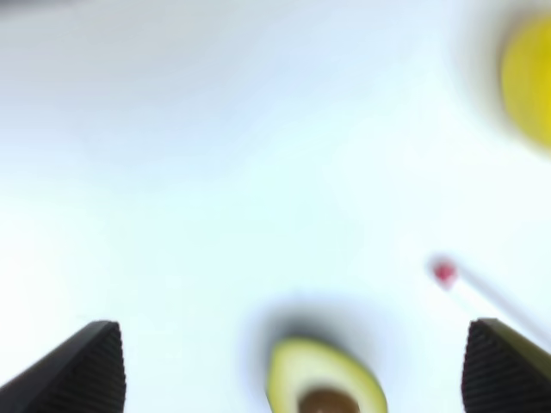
In camera coordinates, the surface at (356,213) has a depth of 12.5 inches.
The estimated depth of the surface at (392,49) from the camera is 11.5 inches.
In this image, the depth of the surface at (250,56) is roughly 10.8 inches.
From the lens, the surface at (374,388) is about 12.3 inches away.
Between the surface at (282,48) and the surface at (392,49), the distance is 2.4 inches.
Seen from the camera, the surface at (139,64) lies at a depth of 10.4 inches.
The distance from the camera to the surface at (282,48) is 10.9 inches.
The surface at (356,213) and the surface at (139,64) are 5.9 inches apart.
